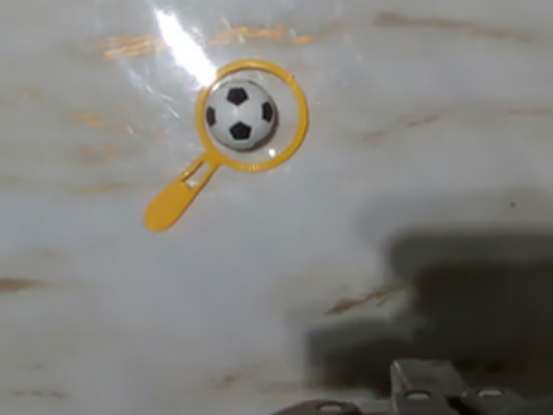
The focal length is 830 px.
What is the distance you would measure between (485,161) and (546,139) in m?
0.04

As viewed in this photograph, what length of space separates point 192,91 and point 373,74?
0.10 meters

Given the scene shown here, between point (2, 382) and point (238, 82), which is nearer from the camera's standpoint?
point (238, 82)

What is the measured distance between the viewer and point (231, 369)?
456 mm

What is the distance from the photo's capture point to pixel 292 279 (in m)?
0.45

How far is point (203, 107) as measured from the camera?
44.4 centimetres

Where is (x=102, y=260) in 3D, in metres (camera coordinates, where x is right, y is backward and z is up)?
(-0.094, -0.450, -0.029)

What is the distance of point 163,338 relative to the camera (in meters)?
0.45

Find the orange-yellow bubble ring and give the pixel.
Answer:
(292,118)

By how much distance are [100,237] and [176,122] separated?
74 mm

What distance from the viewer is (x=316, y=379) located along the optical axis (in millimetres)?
457

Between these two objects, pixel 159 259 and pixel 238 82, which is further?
pixel 159 259

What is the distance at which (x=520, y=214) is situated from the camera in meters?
0.45

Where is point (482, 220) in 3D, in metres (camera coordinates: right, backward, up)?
(0.111, -0.451, -0.007)

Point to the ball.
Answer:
(240,117)

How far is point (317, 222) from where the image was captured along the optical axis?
45.0 cm

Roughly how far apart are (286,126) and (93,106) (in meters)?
0.10

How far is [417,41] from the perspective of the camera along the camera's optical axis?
1.452 feet
